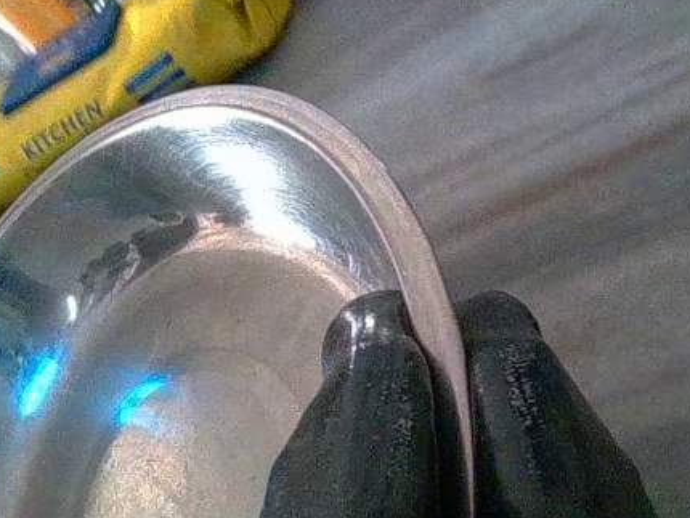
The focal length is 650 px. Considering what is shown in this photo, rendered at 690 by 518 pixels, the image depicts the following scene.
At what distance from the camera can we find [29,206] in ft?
0.533

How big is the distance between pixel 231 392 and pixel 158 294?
35 mm

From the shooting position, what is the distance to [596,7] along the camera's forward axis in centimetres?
22.1

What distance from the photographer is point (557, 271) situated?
0.151m

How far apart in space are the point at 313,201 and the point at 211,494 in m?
0.066

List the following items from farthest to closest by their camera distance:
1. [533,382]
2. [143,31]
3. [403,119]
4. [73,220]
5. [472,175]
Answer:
[143,31], [403,119], [472,175], [73,220], [533,382]

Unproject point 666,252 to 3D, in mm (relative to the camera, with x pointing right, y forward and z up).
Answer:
(70, 137, 1)

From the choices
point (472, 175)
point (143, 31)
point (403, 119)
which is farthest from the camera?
point (143, 31)

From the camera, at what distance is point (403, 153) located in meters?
0.229

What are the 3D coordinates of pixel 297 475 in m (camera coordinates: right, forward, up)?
(-0.005, 0.063, -0.021)

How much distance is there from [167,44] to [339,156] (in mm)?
274

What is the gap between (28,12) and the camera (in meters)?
0.516

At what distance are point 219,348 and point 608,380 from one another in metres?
0.088

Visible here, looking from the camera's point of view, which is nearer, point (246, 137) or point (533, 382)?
point (533, 382)

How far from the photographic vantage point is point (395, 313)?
0.275 feet

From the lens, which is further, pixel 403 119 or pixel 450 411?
pixel 403 119

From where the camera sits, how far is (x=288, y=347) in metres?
0.142

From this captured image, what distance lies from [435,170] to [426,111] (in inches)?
1.57

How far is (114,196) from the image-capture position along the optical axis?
0.158 m

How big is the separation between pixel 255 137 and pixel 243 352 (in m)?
0.051

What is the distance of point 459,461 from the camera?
2.75 inches

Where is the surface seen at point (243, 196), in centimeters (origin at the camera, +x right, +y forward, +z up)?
(-2.2, 14.5, 1.4)

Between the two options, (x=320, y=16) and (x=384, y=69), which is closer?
(x=384, y=69)
